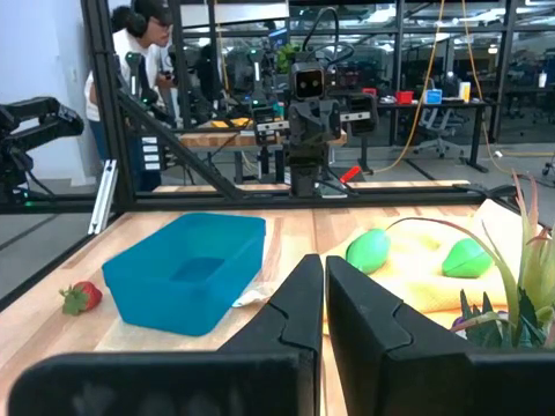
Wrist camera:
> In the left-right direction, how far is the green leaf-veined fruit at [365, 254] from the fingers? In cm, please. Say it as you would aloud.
Eight centimetres to the right.
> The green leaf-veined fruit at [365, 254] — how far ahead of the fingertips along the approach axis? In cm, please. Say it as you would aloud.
Thirty-three centimetres.
